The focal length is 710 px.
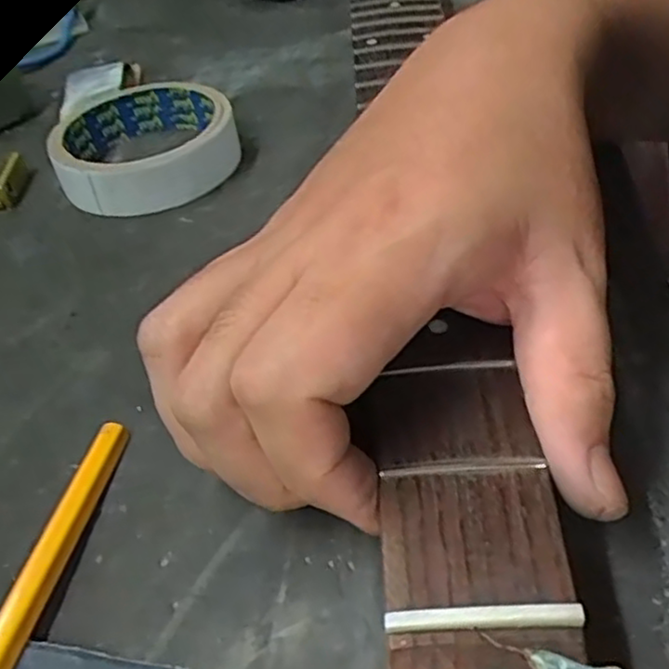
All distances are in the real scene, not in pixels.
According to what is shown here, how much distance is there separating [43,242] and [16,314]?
51mm

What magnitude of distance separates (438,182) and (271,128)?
0.719ft

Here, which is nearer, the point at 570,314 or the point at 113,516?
the point at 570,314

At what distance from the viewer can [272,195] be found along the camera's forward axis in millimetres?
327

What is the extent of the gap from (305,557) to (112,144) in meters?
0.275

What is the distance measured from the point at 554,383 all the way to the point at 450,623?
0.211 feet

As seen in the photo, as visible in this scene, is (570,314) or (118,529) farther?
(118,529)

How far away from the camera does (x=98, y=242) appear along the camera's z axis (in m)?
0.318

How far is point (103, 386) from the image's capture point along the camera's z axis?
0.249 m

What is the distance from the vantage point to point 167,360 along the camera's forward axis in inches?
7.30

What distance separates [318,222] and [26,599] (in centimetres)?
12.1

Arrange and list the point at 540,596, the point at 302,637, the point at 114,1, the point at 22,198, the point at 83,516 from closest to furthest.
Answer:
the point at 540,596 → the point at 302,637 → the point at 83,516 → the point at 22,198 → the point at 114,1

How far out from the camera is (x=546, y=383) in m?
0.177

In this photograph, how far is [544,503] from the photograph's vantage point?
16.4 cm

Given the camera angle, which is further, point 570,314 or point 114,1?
point 114,1

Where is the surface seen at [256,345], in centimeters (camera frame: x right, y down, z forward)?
(-1.8, 0.2, 16.2)

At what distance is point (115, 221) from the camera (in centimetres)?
32.8

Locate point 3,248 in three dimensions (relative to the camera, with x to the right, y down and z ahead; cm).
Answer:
(-15.0, -3.9, 32.2)

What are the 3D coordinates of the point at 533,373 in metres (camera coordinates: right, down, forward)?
(0.050, 0.010, 0.180)

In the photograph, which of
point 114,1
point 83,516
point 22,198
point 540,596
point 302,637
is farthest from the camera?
point 114,1

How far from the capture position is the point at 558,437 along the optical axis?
6.73 inches

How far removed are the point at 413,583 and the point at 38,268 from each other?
0.226 metres

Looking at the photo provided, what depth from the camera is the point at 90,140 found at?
1.218 feet
